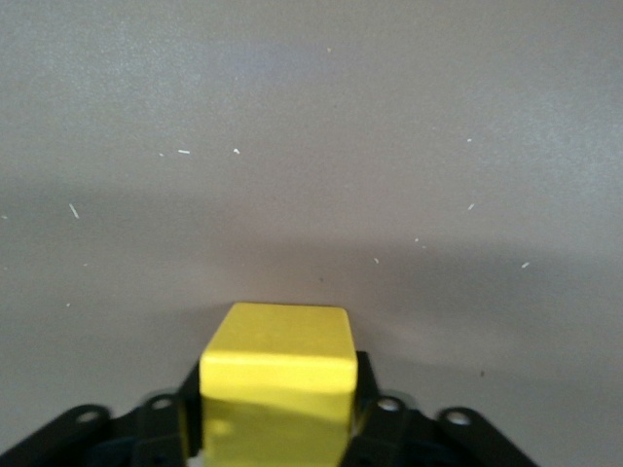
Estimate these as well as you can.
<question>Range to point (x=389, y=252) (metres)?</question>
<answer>0.161</answer>
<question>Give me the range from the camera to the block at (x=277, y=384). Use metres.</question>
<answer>0.118</answer>
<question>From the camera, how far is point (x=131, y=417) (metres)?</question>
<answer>0.114</answer>
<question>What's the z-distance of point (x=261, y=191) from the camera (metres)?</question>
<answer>0.156</answer>
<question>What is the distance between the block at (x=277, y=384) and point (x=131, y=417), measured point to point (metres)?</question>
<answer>0.045</answer>
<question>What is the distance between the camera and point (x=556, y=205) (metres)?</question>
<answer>0.157</answer>
